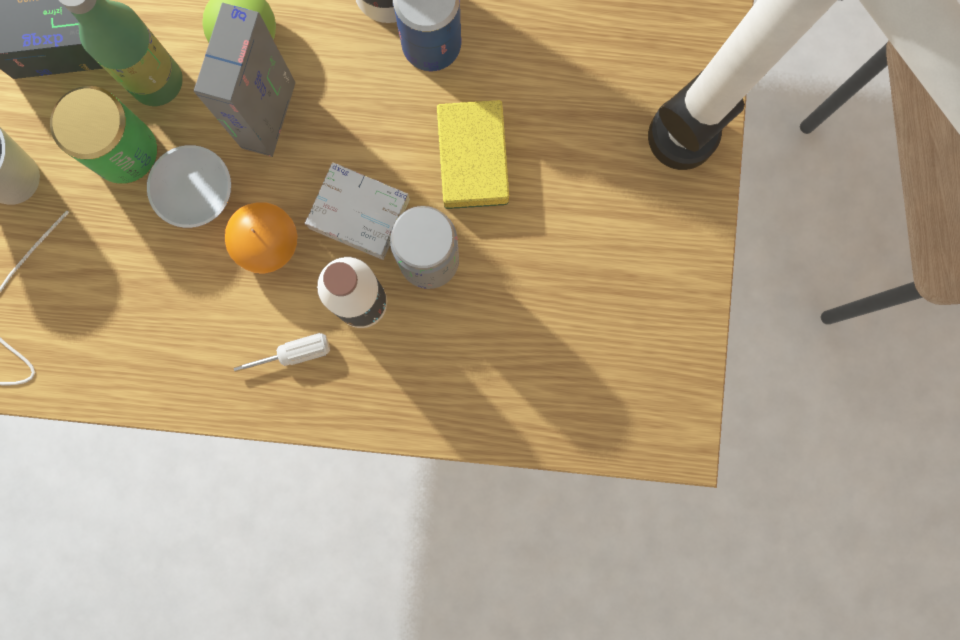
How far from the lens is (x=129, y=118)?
3.330 ft

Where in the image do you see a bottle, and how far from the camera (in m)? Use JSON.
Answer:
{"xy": [127, 50], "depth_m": 0.970}

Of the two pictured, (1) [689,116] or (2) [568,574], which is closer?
(1) [689,116]

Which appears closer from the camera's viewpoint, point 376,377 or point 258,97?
point 258,97

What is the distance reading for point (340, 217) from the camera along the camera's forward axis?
1068 mm

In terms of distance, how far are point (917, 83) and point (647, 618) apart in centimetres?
105.0

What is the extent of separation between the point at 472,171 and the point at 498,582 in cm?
106.5

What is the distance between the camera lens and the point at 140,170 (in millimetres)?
1081

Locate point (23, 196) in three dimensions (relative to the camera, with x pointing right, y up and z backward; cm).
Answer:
(-48.7, 13.2, -108.4)

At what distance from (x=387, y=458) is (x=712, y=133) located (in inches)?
43.91

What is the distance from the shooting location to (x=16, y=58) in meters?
1.06

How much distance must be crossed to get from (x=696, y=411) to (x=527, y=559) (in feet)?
3.02

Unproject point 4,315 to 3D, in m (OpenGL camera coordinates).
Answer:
(-0.509, 0.005, -1.086)

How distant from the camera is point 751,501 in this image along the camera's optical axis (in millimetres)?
1930

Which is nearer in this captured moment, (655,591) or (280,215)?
(280,215)

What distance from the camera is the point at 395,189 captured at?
1.07m

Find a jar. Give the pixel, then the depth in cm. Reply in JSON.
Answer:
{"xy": [425, 247], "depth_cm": 96.0}

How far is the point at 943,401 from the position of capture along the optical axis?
76.85 inches

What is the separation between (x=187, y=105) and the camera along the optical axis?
1.11 m
